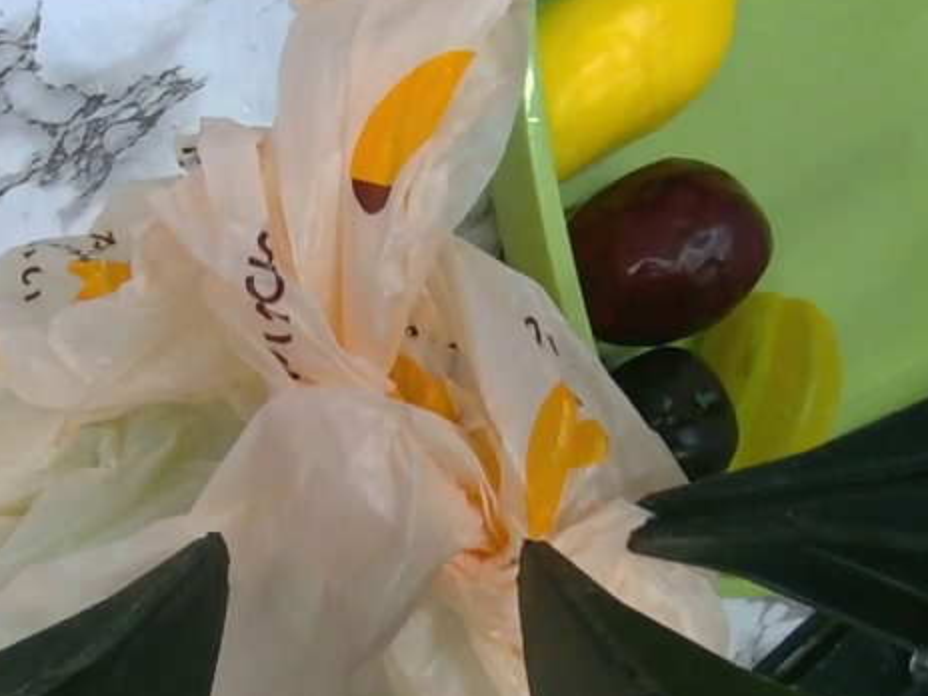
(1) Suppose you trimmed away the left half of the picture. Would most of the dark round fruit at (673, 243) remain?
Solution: yes
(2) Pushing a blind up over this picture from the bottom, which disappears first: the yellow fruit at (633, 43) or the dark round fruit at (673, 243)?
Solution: the dark round fruit
